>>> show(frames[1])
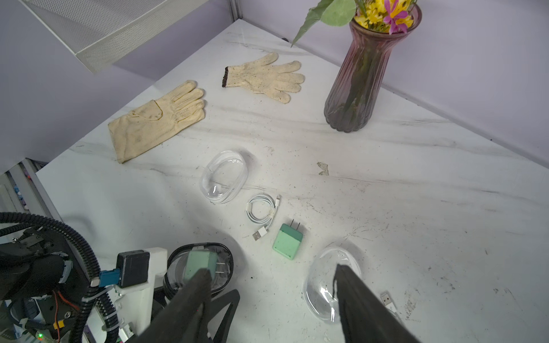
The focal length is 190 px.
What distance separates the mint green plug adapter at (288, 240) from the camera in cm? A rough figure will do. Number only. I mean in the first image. 33
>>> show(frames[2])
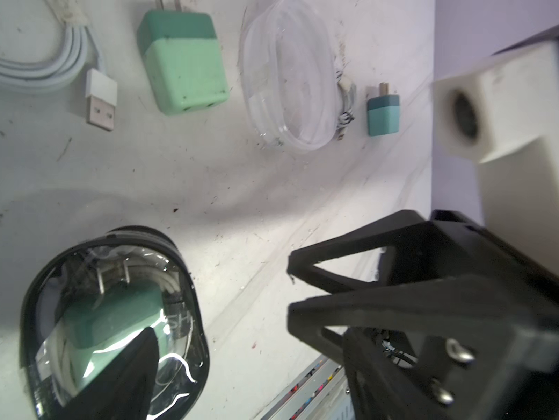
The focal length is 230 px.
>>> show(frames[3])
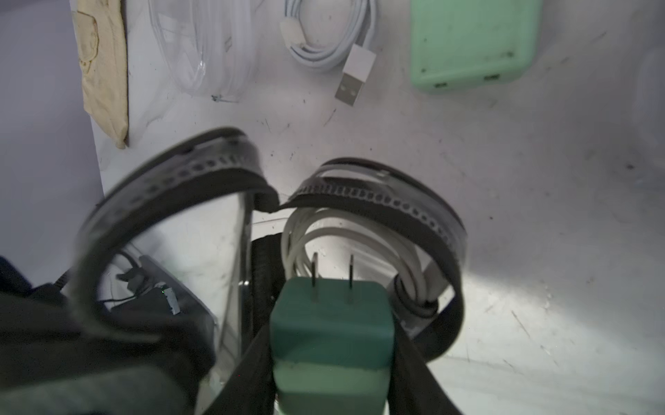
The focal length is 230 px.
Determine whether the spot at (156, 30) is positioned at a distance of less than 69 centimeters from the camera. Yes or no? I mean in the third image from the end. yes
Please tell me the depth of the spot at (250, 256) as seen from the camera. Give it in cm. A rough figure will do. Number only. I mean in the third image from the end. 35
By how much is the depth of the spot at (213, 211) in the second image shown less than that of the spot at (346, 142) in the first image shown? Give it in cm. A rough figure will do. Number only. 26
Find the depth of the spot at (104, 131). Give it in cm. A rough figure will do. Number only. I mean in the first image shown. 50
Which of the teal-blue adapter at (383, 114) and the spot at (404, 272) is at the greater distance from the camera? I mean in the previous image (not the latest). teal-blue adapter at (383, 114)
